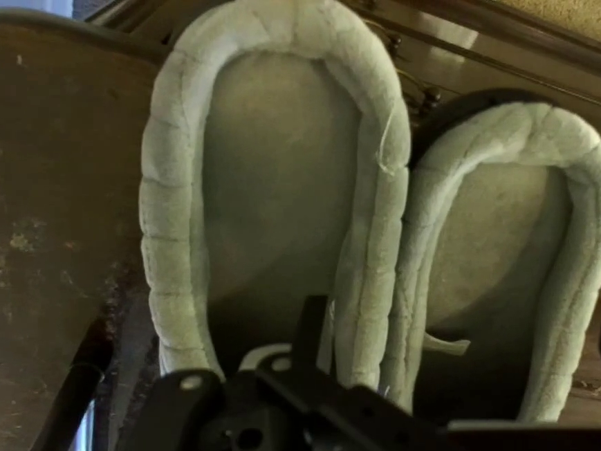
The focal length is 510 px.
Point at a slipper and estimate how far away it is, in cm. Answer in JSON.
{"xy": [276, 135], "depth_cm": 16.5}
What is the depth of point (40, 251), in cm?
21.6
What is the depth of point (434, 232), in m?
0.184
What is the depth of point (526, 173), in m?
0.185
